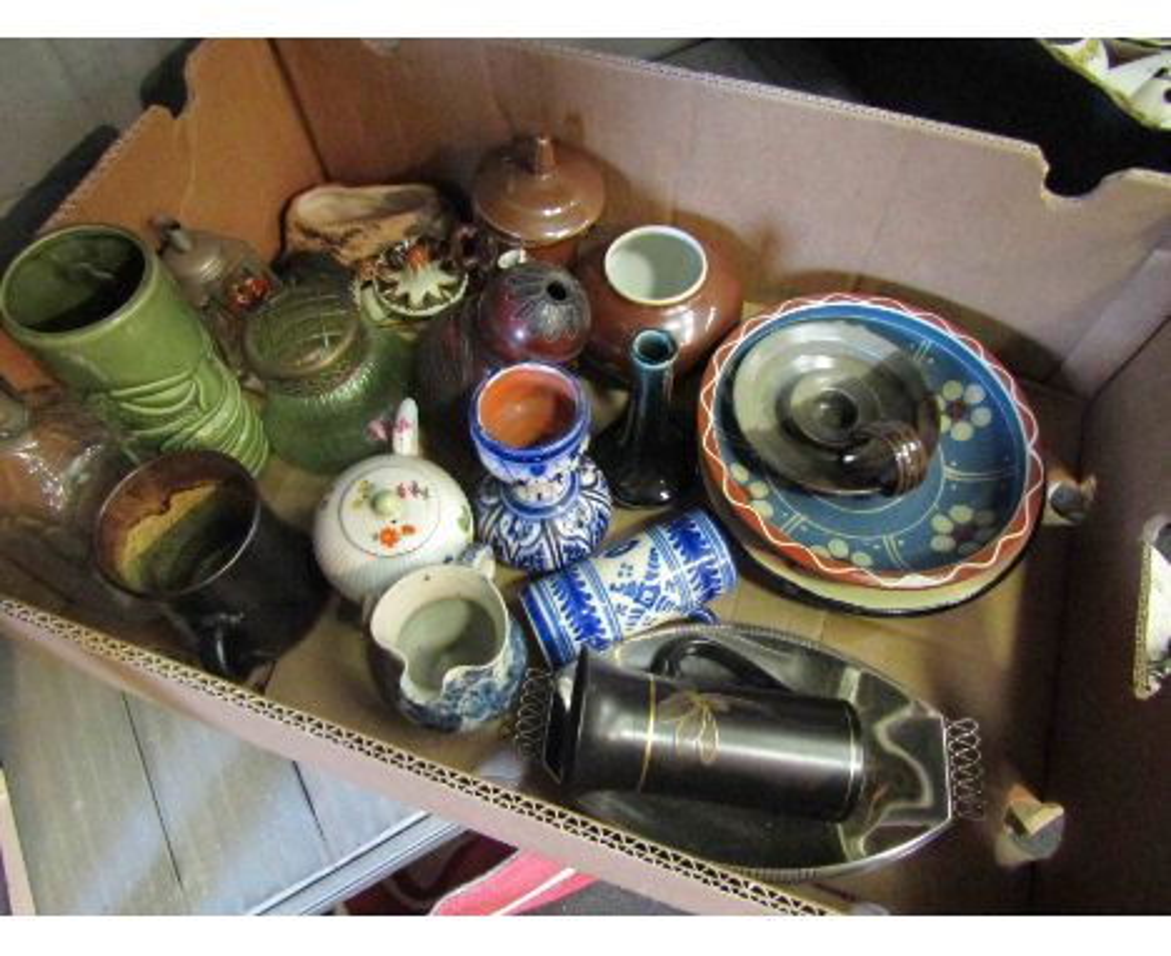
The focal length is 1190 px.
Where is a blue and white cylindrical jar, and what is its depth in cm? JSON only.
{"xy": [631, 586], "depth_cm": 76.4}
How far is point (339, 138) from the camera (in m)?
0.96
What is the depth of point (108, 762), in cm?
81.6
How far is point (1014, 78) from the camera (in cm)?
90.5
